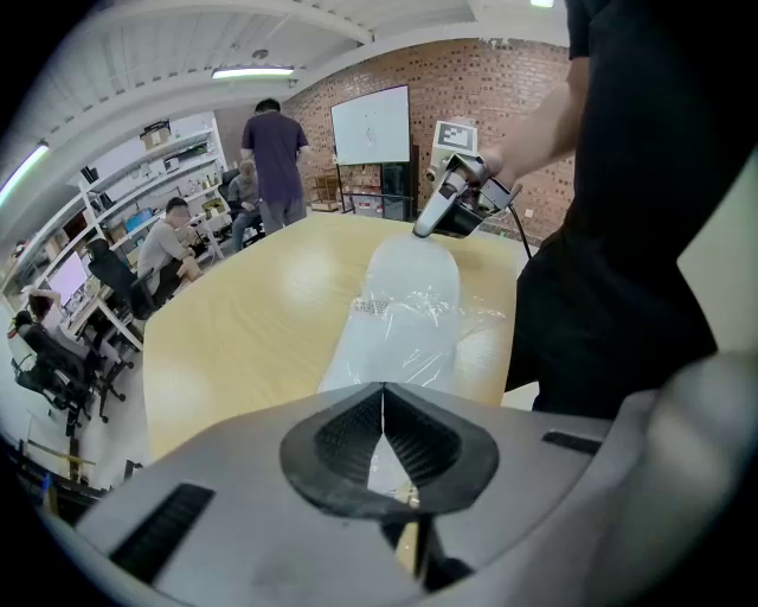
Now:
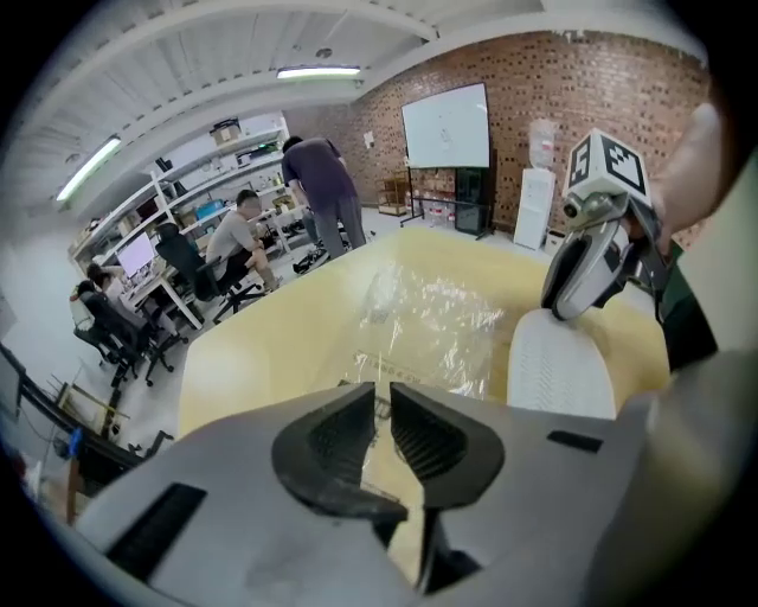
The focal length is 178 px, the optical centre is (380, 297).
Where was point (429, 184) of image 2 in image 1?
[357, 180]
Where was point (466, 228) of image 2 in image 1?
[394, 218]
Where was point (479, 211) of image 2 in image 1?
[404, 202]
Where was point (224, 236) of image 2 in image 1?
[153, 247]
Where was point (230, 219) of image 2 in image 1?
[157, 229]
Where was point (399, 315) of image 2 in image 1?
[295, 265]
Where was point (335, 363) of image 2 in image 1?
[252, 295]
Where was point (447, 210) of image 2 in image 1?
[374, 203]
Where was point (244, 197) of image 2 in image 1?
[172, 205]
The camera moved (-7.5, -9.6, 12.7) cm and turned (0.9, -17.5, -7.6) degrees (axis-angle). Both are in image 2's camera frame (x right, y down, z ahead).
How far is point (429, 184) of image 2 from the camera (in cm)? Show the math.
Match in image 1: (357, 180)
Lens distortion: too large to triangulate
Estimated depth ~ 222.8 cm
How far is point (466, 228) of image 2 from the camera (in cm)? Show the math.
Match in image 1: (394, 218)
Lens distortion: small
Corrected for the turn = (394, 218) rotated by (-0.9, 17.5, 7.6) degrees = (463, 221)
Shift in y = 221 - 228 = -7 px, too small to triangulate
Estimated depth ~ 213.3 cm
